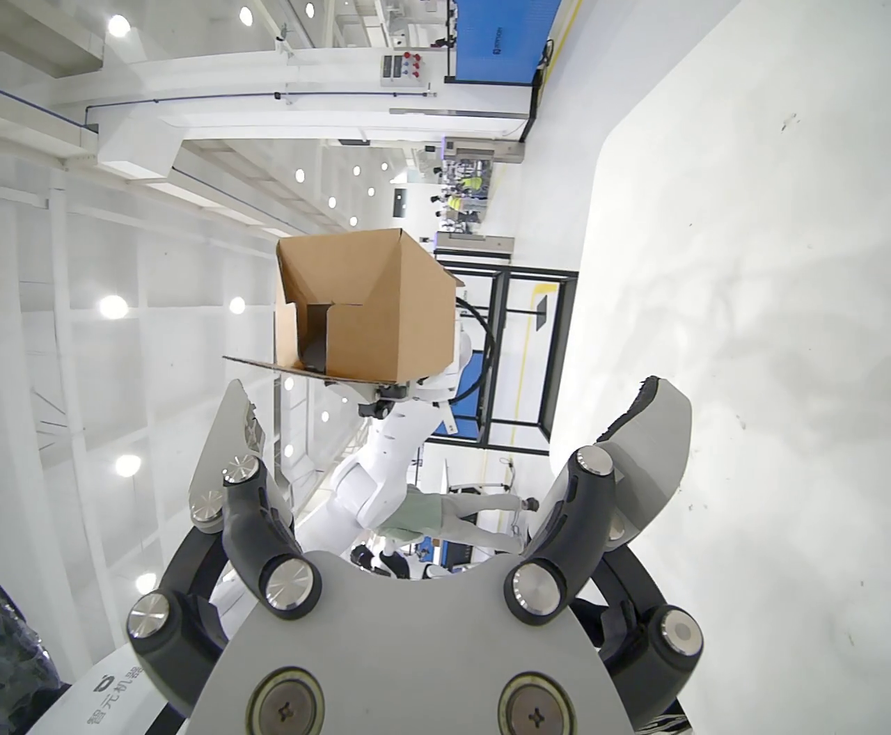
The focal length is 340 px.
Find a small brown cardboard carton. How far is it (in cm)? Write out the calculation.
Location: (363, 305)
Endpoints: (338, 378), (350, 233)
Size in the image = sqrt((350 - 338)**2 + (378 - 233)**2) = 145 px
Actual size ~ 7.8 cm
Distance = focal length * actual size / size in the image = 340 * 7.8 / 145 = 18.3 cm
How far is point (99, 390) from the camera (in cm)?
296.1
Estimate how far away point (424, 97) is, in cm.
336.7
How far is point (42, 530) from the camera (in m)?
2.507
